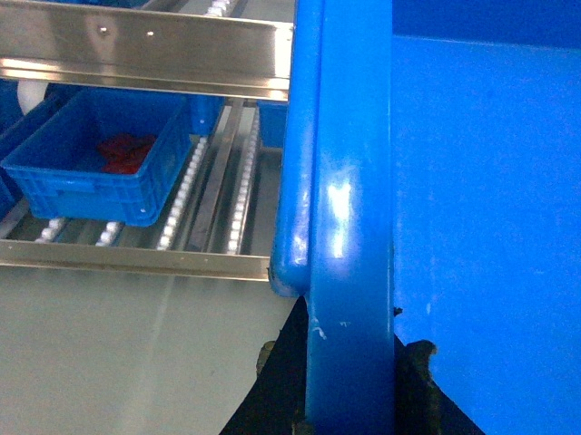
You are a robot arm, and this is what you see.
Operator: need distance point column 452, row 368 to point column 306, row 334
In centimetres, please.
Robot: roughly 16.9 centimetres
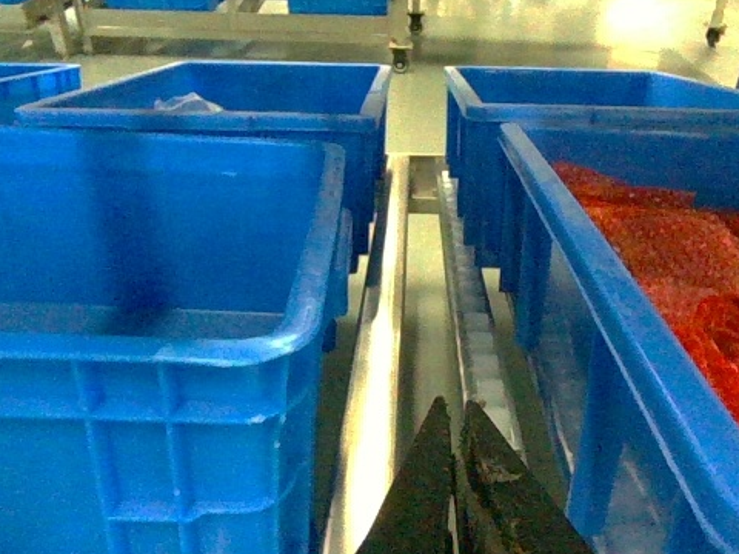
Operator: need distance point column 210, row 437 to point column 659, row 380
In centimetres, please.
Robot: roughly 15.3 centimetres
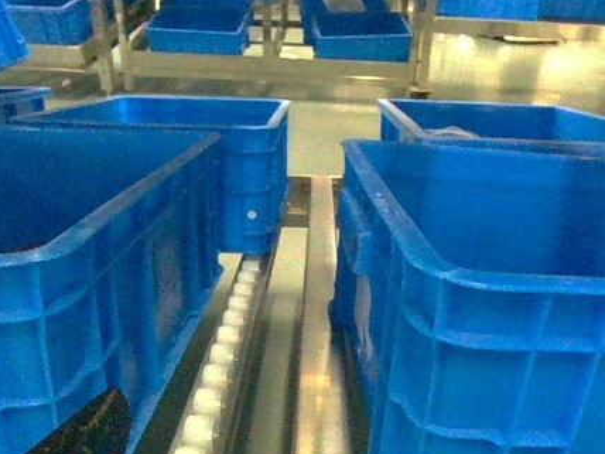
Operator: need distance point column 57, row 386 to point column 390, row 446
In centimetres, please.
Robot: roughly 16.5 centimetres
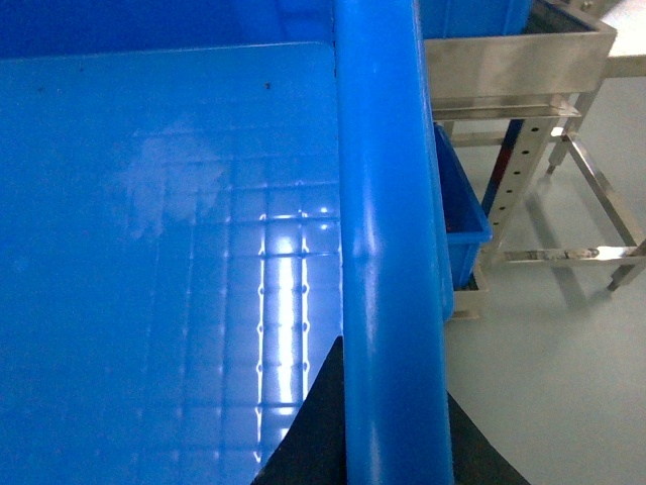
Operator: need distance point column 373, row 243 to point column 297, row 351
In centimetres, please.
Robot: roughly 15.9 centimetres
